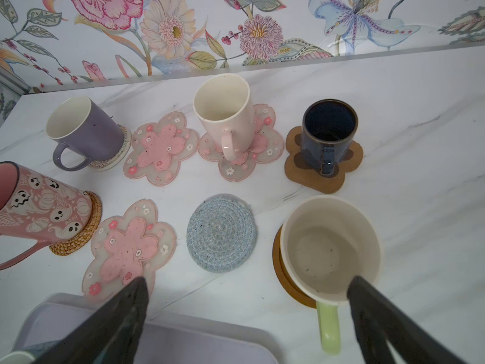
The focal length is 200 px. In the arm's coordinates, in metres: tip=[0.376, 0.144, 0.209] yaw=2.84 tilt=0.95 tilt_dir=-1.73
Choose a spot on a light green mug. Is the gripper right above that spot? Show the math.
Light green mug: at (329, 249)
Spot straight below the gripper: (274, 284)
Gap right in the picture ≈ 0.074 m
Gap up in the picture ≈ 0.036 m
Picture right, in the arm's axes = (cos(yaw), sin(yaw)) = (cos(2.84), sin(2.84)) = (-0.955, 0.297)
Picture up, in the arm's axes = (-sin(yaw), cos(yaw)) = (-0.297, -0.955)
Move = gap right × picture right + gap up × picture up = 0.074 × (-0.955, 0.297) + 0.036 × (-0.297, -0.955) = (-0.081, -0.012) m
Target = tip + move = (0.376, 0.144) + (-0.081, -0.012) = (0.295, 0.132) m
Length of the move = √((-0.081)² + (-0.012)²) = 0.082 m
Lined up (within 0.02 m)? 0.082 ≥ 0.02, so no
